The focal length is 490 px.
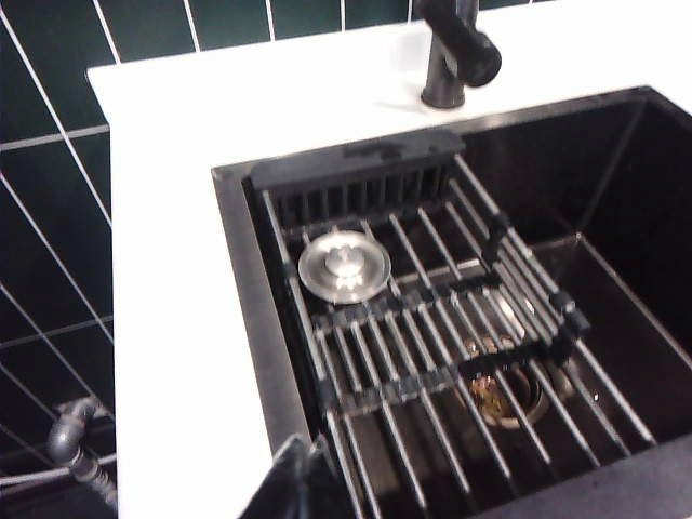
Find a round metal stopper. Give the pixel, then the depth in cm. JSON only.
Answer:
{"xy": [344, 267], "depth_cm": 44.7}

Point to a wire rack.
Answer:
(433, 325)

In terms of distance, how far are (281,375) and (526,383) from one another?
1.060ft

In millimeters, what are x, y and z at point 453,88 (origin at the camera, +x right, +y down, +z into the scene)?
(103, -181, 517)

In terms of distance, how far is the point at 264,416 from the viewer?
29.8 centimetres

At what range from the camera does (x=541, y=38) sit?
620mm

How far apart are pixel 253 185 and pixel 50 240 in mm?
319

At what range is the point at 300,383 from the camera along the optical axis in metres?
0.345

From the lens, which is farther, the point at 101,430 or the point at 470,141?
the point at 101,430

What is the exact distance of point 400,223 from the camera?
0.524m

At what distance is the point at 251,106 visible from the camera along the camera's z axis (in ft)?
1.759

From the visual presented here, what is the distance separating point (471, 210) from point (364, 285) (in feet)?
0.437

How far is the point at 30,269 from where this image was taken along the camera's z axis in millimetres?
618

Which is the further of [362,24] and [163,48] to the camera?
[362,24]

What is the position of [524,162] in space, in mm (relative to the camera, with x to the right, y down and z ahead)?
(192, -111, 556)

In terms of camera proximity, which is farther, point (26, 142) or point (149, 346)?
point (26, 142)

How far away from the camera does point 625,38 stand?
2.128 feet

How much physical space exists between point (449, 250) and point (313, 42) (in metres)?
0.266

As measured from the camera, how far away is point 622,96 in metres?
0.544
